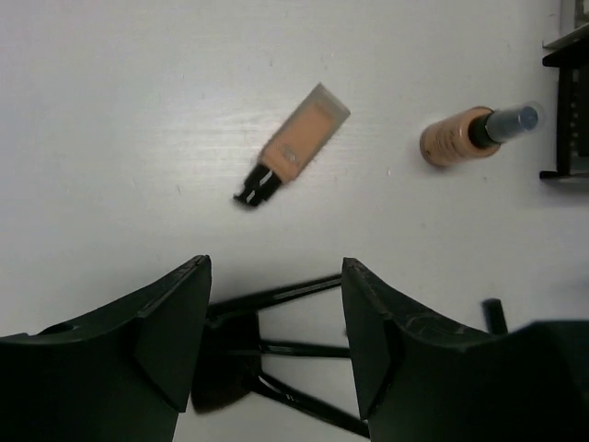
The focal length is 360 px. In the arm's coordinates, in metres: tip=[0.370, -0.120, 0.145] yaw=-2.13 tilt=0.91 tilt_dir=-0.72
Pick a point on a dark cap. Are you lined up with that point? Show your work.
Dark cap: pixel (260, 184)
Spot straight below the gripper: (247, 247)
Gap right in the picture ≈ 0.007 m
Gap up in the picture ≈ 0.046 m
Picture right, in the arm's axes = (cos(yaw), sin(yaw)) = (cos(-2.13), sin(-2.13)) = (-0.531, -0.848)
Picture up, in the arm's axes = (-sin(yaw), cos(yaw)) = (0.848, -0.531)
Move = gap right · picture right + gap up · picture up = 0.007 · (-0.531, -0.848) + 0.046 · (0.848, -0.531) = (0.035, -0.030) m
New position = tip + move = (0.370, -0.120) + (0.035, -0.030) = (0.405, -0.150) m
Length of the move = √(0.035² + (-0.030)²) = 0.046 m
Lined up (within 0.02 m)? 0.046 ≥ 0.02, so no
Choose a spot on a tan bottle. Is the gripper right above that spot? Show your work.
Tan bottle: pixel (319, 115)
Spot straight below the gripper: (247, 247)
Gap right in the picture ≈ 0.046 m
Gap up in the picture ≈ 0.094 m
Picture right, in the arm's axes = (cos(yaw), sin(yaw)) = (cos(-2.13), sin(-2.13)) = (-0.531, -0.848)
Picture up, in the arm's axes = (-sin(yaw), cos(yaw)) = (0.848, -0.531)
Move = gap right · picture right + gap up · picture up = 0.046 · (-0.531, -0.848) + 0.094 · (0.848, -0.531) = (0.055, -0.089) m
New position = tip + move = (0.370, -0.120) + (0.055, -0.089) = (0.425, -0.209) m
Length of the move = √(0.055² + (-0.089)²) = 0.105 m
Lined up (within 0.02 m)? 0.105 ≥ 0.02, so no
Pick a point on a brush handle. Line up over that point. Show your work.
Brush handle: pixel (267, 386)
Spot straight below the gripper: (247, 247)
Gap right in the picture ≈ 0.016 m
Gap up in the picture ≈ -0.107 m
Picture right, in the arm's axes = (cos(yaw), sin(yaw)) = (cos(-2.13), sin(-2.13)) = (-0.531, -0.848)
Picture up, in the arm's axes = (-sin(yaw), cos(yaw)) = (0.848, -0.531)
Move = gap right · picture right + gap up · picture up = 0.016 · (-0.531, -0.848) + (-0.107) · (0.848, -0.531) = (-0.099, 0.043) m
New position = tip + move = (0.370, -0.120) + (-0.099, 0.043) = (0.271, -0.077) m
Length of the move = √((-0.099)² + 0.043²) = 0.108 m
Lined up to begin with (within 0.02 m)? 0.108 ≥ 0.02, so no
